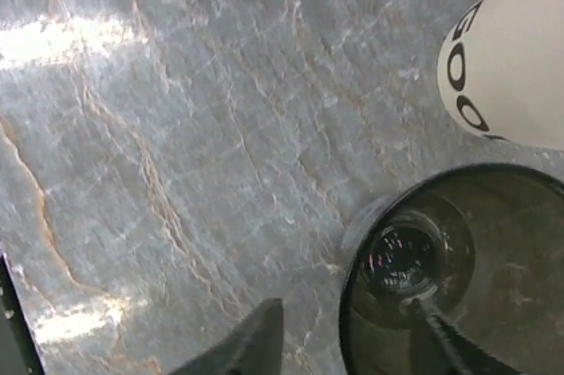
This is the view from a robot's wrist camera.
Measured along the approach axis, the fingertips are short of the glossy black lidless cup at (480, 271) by 0.054 metres.
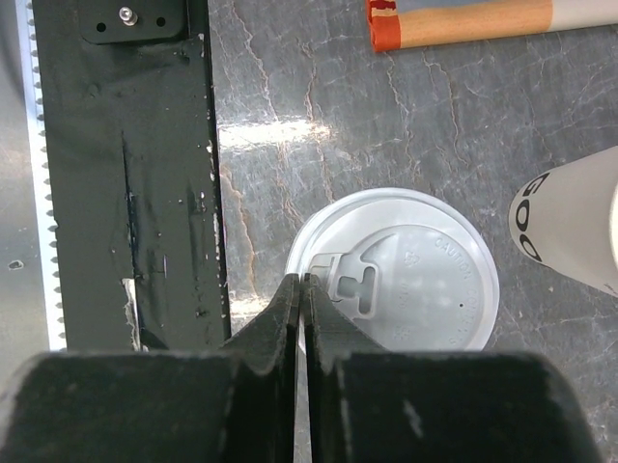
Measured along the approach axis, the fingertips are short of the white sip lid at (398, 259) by 0.005 metres.
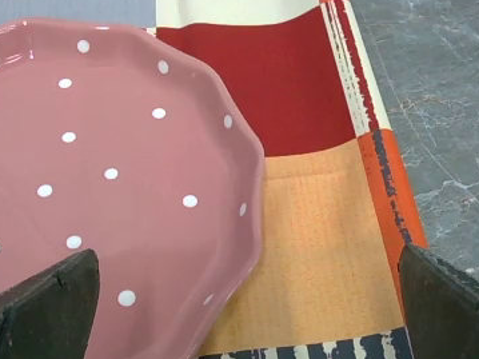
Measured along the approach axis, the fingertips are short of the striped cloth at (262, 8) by 0.199 metres.
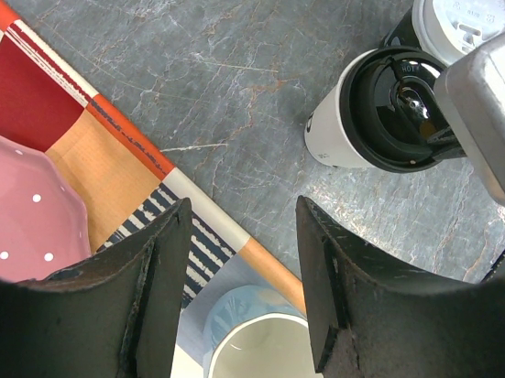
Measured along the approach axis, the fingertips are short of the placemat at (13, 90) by 0.164 metres.
